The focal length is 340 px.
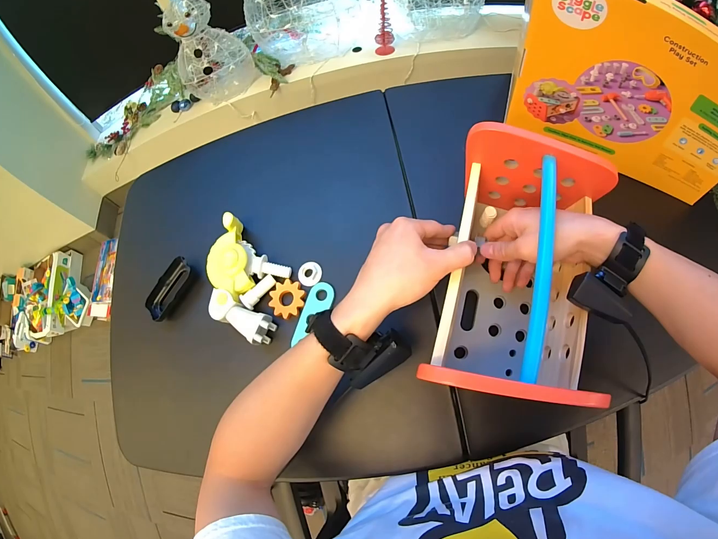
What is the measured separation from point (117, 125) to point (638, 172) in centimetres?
213.2

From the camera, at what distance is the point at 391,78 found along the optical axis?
1.174 m

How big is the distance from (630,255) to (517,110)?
29.2cm

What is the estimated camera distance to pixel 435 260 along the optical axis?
294mm

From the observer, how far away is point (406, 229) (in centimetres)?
31.3

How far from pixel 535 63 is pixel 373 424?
0.505m

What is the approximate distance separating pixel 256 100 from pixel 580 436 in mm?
1529

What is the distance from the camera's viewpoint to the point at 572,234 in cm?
27.1

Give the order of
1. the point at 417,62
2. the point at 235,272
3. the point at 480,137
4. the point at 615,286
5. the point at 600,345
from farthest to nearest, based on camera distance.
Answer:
the point at 417,62, the point at 235,272, the point at 600,345, the point at 480,137, the point at 615,286

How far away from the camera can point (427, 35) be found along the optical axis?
1068 mm

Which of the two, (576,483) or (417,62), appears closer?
(576,483)

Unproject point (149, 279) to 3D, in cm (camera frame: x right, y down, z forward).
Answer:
(-40.0, 2.1, 54.6)

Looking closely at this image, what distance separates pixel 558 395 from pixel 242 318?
379 millimetres

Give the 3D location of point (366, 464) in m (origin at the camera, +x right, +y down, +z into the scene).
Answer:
(0.004, 0.250, 0.378)

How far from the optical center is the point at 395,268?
29.6 cm

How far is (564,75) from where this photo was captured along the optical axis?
0.317 metres

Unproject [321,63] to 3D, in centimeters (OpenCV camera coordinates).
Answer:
(-16.8, -80.8, 113.9)

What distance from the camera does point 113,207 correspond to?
1.696 m

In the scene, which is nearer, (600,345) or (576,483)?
(576,483)

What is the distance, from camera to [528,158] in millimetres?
306

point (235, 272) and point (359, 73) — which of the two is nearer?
point (235, 272)

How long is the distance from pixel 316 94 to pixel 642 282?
132.4cm

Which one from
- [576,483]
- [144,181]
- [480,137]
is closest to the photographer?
[576,483]
